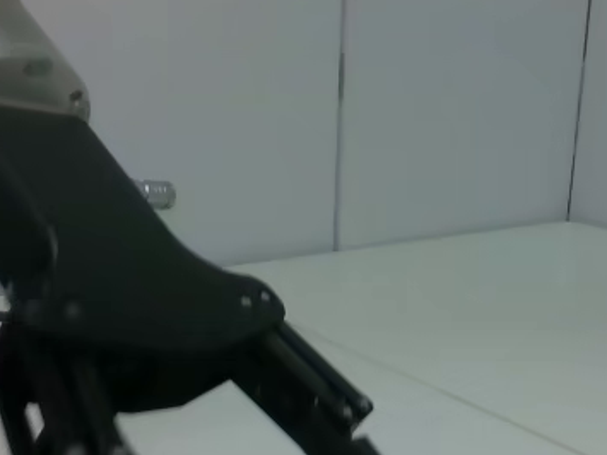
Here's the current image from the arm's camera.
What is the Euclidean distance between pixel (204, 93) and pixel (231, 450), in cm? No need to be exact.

roughly 47 centimeters

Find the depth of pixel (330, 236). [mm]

roughly 1159 millimeters

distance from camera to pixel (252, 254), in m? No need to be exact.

roughly 1.11 meters

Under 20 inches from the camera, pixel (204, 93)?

no

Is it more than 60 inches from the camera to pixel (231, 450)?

no

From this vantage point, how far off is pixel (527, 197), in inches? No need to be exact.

roughly 53 inches

